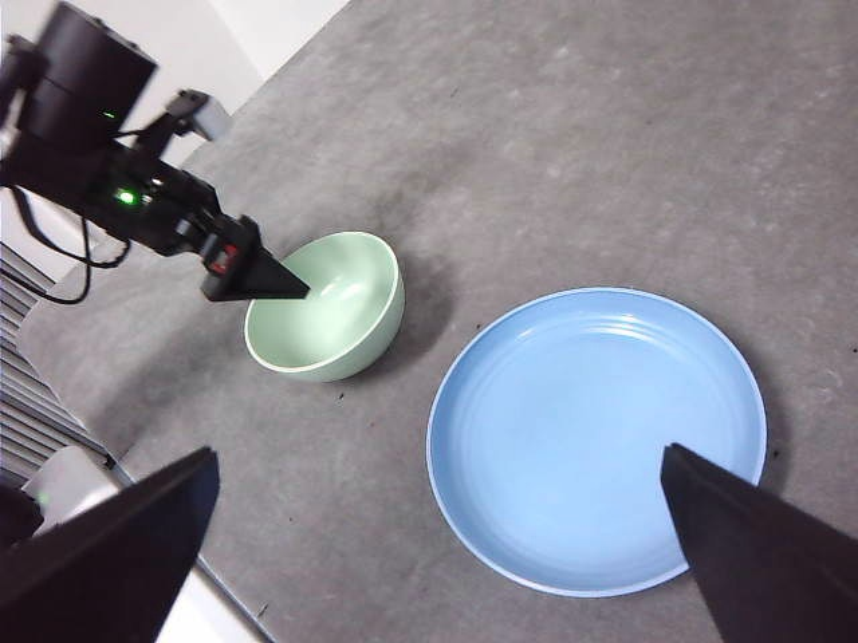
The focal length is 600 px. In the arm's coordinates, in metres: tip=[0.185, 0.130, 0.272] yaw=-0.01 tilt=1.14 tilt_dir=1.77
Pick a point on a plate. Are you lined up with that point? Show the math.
Plate: at (597, 436)
Where the gripper would land if lowered straight down: below the picture
Gap right in the picture ≈ 0.004 m
Gap up in the picture ≈ 0.136 m
Picture right, in the arm's axes = (cos(yaw), sin(yaw)) = (cos(-0.01), sin(-0.01)) = (1.000, -0.010)
Picture up, in the arm's axes = (-sin(yaw), cos(yaw)) = (0.010, 1.000)
Move = gap right × picture right + gap up × picture up = 0.004 × (1.000, -0.010) + 0.136 × (0.010, 1.000) = (0.005, 0.136) m
New position = tip + move = (0.185, 0.130) + (0.005, 0.136) = (0.190, 0.266) m
Distance to move = √(0.005² + 0.136²) = 0.136 m
Lined up (within 0.02 m)? 0.136 ≥ 0.02, so no
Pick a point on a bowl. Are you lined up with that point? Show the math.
Bowl: at (330, 308)
Where the gripper would land if lowered straight down: below the picture
Gap right in the picture ≈ -0.199 m
Gap up in the picture ≈ 0.295 m
Picture right, in the arm's axes = (cos(yaw), sin(yaw)) = (cos(-0.01), sin(-0.01)) = (1.000, -0.010)
Picture up, in the arm's axes = (-sin(yaw), cos(yaw)) = (0.010, 1.000)
Move = gap right × picture right + gap up × picture up = -0.199 × (1.000, -0.010) + 0.295 × (0.010, 1.000) = (-0.196, 0.297) m
New position = tip + move = (0.185, 0.130) + (-0.196, 0.297) = (-0.011, 0.427) m
Distance to move = √((-0.196)² + 0.297²) = 0.356 m
Lined up (within 0.02 m)? 0.356 ≥ 0.02, so no
